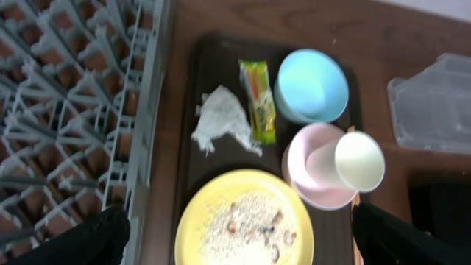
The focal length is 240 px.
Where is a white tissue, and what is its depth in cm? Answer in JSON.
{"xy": [223, 120], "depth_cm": 33.2}
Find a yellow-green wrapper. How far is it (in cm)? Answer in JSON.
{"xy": [254, 69], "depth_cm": 38.1}
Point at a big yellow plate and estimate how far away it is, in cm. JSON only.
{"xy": [239, 181], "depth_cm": 33.5}
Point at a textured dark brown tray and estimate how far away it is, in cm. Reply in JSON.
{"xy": [221, 48], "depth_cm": 38.7}
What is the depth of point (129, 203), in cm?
21.1
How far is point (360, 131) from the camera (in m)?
0.42
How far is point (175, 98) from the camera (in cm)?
34.9
